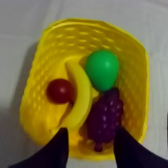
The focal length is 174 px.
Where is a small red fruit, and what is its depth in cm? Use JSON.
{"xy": [60, 91], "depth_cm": 31.5}
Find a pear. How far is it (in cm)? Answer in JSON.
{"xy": [102, 69], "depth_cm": 32.7}
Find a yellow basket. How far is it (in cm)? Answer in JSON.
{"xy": [135, 67], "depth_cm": 31.3}
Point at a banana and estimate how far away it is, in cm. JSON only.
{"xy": [80, 96], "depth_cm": 31.6}
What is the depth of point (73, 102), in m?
0.332
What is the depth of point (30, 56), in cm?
39.0
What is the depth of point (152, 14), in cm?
47.7
